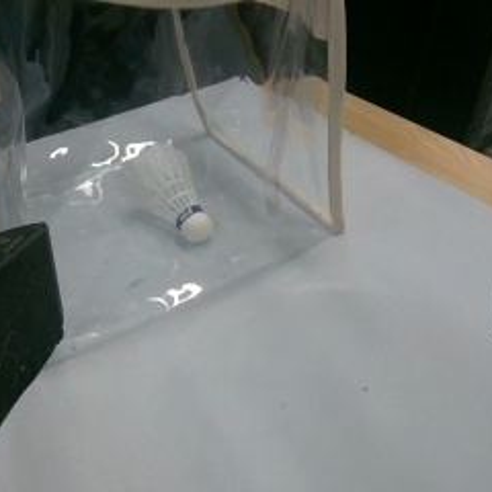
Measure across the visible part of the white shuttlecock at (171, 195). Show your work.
Physical size: about 4.5 cm
Edges: (146, 208), (194, 184)
Size in pixels = sqrt((194 - 146)^2 + (208 - 184)^2) = 54 px
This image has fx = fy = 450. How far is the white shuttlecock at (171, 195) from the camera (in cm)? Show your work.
Depth = focal length * physical size / size in pixels = 450 * 4.5 / 54 = 37.5 cm
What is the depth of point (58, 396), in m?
0.257
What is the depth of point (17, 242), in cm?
7.8
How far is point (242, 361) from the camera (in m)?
0.269
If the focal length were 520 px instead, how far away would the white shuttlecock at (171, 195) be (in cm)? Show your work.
Depth = focal length * physical size / size in pixels = 520 * 4.5 / 54 = 43.3 cm
